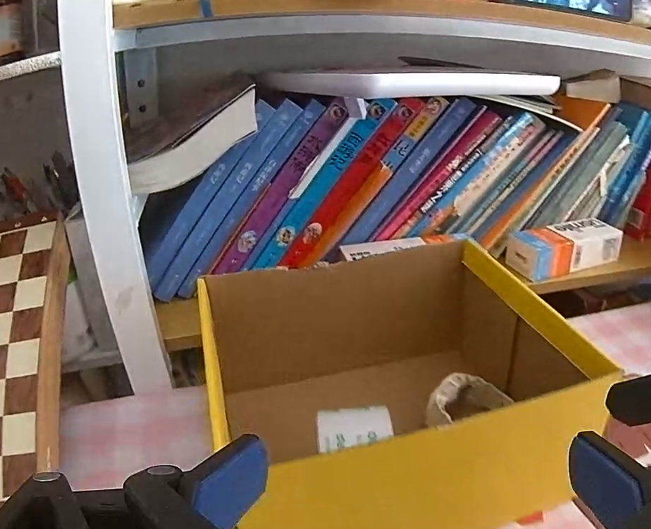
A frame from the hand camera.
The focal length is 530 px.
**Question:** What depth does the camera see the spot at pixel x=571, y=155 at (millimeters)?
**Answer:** 563 mm

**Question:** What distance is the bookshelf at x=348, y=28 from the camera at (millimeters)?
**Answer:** 498 mm

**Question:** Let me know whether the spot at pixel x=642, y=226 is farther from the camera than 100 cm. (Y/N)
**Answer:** N

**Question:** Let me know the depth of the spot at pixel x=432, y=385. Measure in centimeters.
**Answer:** 45.5 cm

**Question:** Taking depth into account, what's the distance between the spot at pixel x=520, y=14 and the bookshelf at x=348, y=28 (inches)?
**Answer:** 6.7 in

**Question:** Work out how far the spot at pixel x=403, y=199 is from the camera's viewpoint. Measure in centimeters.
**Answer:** 54.2 cm

